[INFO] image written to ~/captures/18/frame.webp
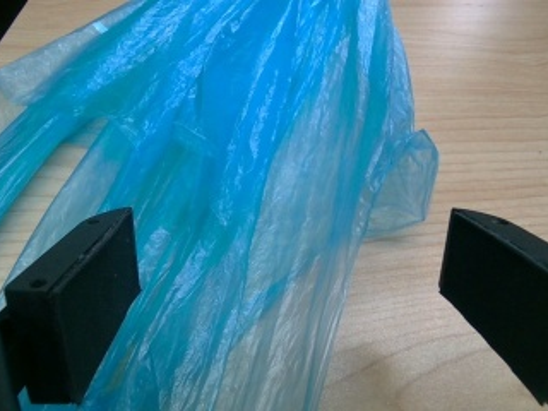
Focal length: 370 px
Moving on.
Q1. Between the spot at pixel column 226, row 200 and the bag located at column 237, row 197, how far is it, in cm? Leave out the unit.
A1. 0.4

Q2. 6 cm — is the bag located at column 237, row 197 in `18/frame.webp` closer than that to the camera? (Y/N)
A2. N

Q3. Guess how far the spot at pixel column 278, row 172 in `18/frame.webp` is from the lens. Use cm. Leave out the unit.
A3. 16.0

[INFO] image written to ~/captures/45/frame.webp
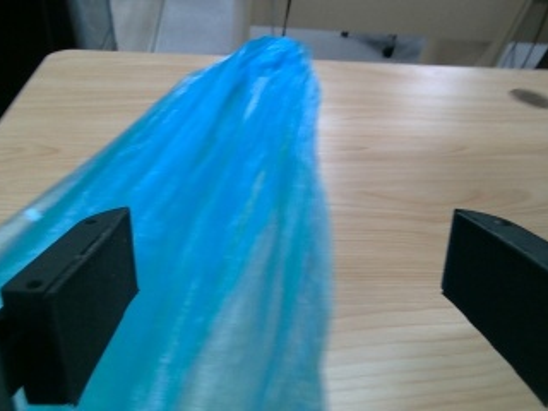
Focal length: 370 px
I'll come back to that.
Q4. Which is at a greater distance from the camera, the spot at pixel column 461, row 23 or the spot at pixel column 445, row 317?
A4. spot at pixel column 461, row 23

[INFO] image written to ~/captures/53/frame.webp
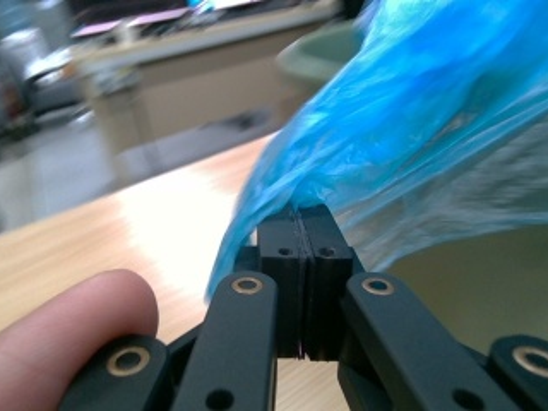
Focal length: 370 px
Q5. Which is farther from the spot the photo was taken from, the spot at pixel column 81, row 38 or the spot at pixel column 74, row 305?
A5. spot at pixel column 81, row 38

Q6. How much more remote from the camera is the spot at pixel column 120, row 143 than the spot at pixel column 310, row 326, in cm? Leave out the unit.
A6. 155.9

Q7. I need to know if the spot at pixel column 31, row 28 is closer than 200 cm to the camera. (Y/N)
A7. N

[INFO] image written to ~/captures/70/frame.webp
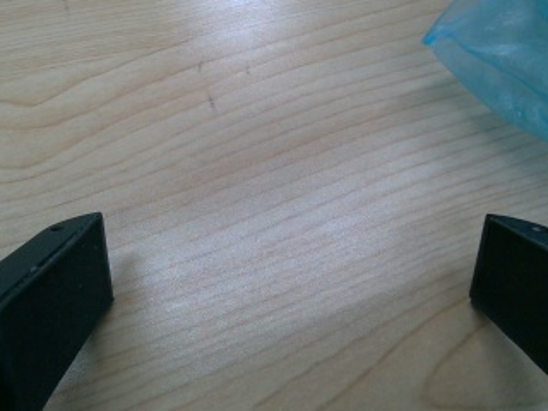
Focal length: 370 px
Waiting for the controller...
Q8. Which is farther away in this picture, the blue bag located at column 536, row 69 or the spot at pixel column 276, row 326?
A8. blue bag located at column 536, row 69

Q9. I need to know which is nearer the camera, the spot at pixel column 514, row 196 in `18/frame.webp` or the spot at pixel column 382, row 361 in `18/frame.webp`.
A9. spot at pixel column 382, row 361 in `18/frame.webp`

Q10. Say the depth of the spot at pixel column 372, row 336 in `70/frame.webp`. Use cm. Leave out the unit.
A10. 12.9

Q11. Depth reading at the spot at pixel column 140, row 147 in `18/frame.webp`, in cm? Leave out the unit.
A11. 15.5

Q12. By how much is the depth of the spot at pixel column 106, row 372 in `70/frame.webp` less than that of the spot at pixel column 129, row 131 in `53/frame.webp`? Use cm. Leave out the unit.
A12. 151.3

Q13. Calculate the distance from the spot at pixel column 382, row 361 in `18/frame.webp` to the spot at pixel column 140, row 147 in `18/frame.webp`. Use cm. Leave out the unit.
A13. 12.2

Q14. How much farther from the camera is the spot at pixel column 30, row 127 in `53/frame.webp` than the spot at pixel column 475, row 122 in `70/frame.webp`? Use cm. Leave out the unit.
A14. 331.3

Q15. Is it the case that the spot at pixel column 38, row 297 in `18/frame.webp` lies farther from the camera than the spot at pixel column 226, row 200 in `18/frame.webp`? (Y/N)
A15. N

